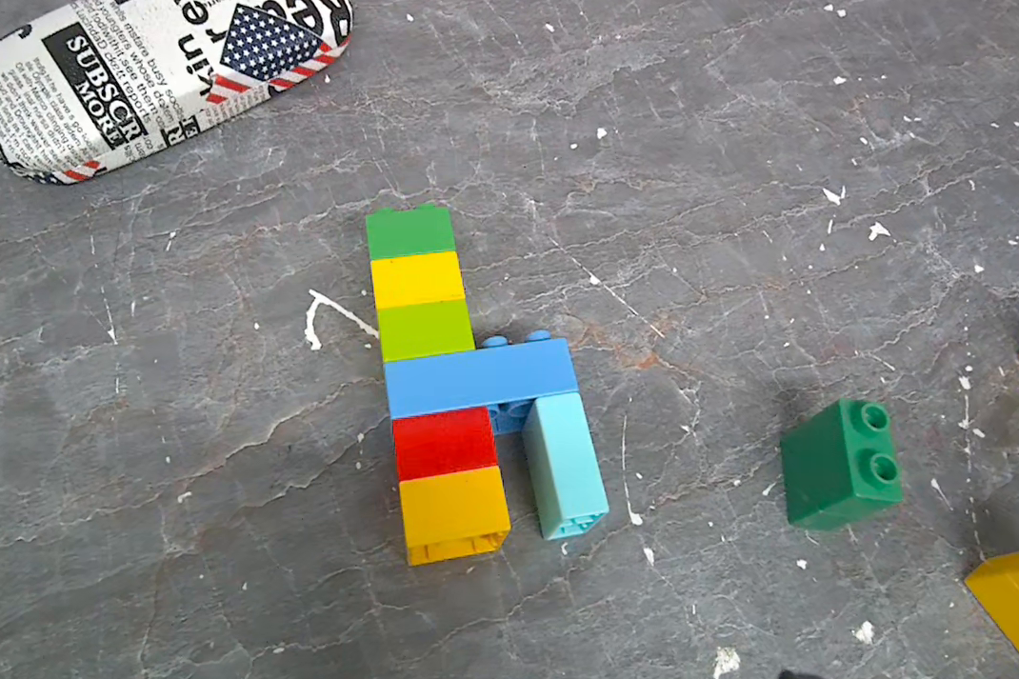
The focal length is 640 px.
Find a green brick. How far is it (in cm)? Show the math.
Pixel: (839, 464)
Opposite edges: (783, 474), (894, 453)
Apparent size = √((894 − 783)² + (474 − 453)²) = 113 px
Real size ≈ 3.8 cm
Distance = focal length × real size ÷ apparent size = 640 × 3.8 ÷ 113 = 21.5 cm
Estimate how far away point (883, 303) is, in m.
0.28
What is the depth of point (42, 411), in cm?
22.8
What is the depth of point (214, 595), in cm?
20.8
